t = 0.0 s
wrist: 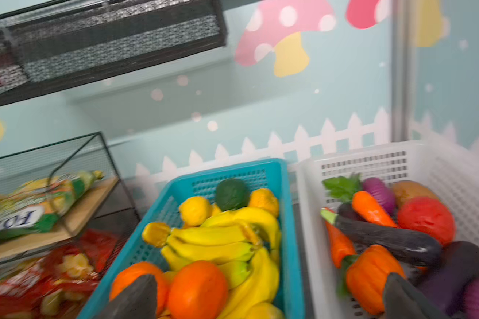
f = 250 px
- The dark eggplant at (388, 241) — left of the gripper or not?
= no
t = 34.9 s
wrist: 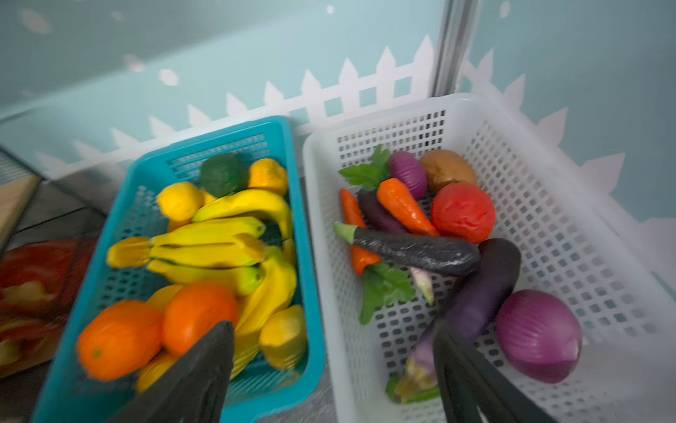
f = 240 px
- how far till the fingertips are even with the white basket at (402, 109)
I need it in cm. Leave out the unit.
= 31.0
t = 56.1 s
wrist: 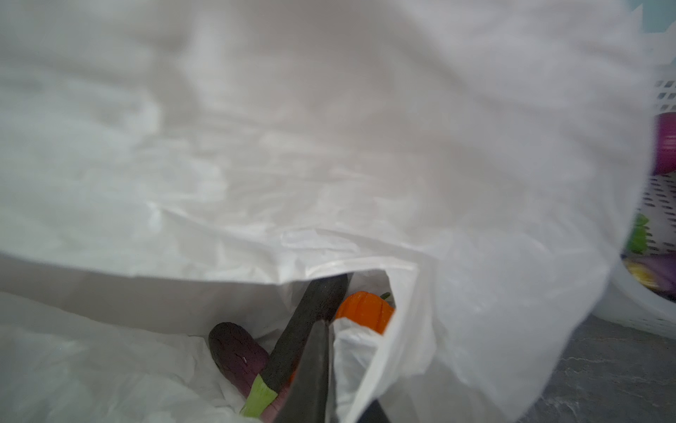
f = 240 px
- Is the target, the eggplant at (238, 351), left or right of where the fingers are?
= left
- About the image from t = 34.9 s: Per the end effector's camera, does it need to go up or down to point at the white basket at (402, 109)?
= up
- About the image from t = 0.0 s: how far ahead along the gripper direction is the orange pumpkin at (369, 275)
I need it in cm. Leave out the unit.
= 13.6
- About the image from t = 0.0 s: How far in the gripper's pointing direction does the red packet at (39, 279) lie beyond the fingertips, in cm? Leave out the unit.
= 17.8
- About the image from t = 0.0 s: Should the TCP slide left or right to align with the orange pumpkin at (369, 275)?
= right
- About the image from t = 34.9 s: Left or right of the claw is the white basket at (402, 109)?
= right
